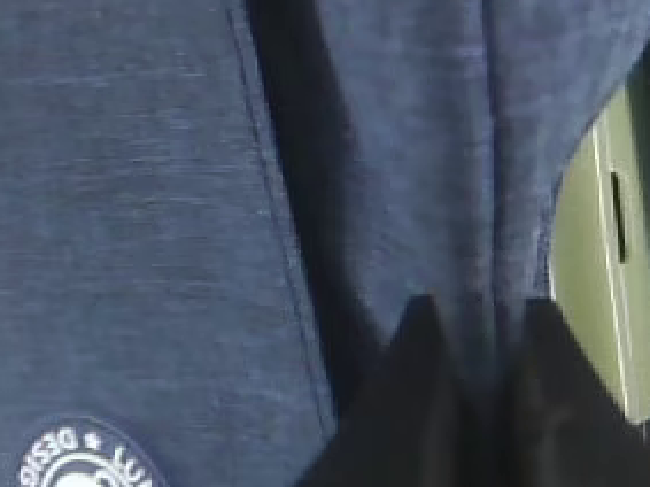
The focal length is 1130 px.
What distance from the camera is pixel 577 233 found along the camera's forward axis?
0.722 ft

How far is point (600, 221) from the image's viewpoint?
0.722 feet

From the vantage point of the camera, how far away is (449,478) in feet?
0.287

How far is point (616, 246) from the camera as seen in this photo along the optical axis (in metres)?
0.224

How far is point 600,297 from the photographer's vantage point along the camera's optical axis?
8.88 inches

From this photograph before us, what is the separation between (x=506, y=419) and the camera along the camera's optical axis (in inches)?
3.88

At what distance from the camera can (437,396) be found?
0.317 feet

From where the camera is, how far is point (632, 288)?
22.8 cm

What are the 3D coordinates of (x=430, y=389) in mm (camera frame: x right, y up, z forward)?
(9, -12, 98)

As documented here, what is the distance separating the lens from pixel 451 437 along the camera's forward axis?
0.093 meters
